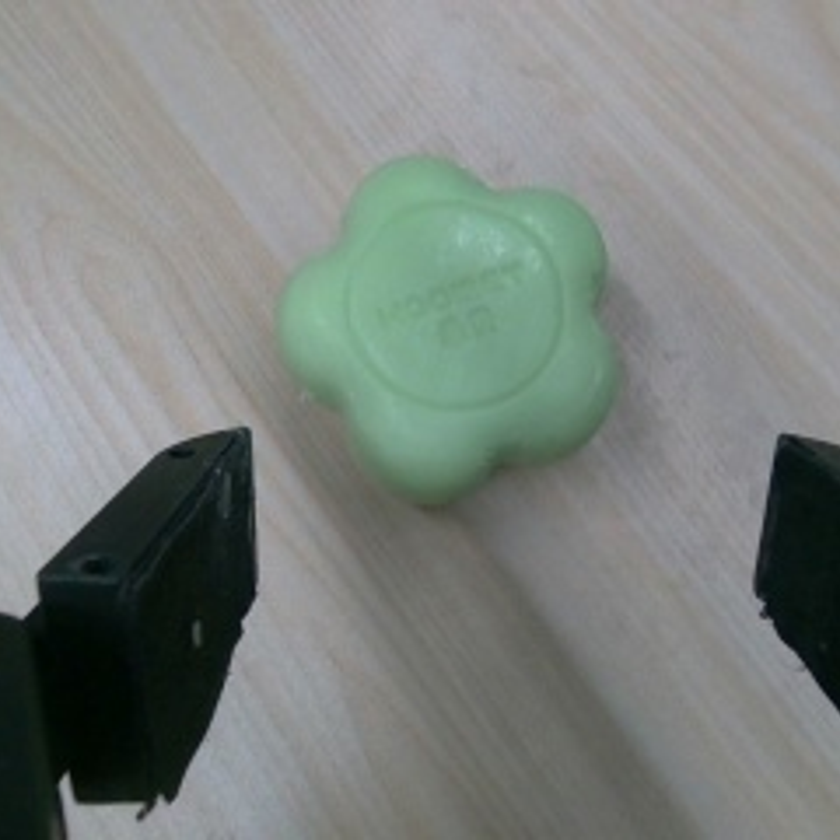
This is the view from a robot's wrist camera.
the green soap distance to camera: 134 mm
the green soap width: 60 mm
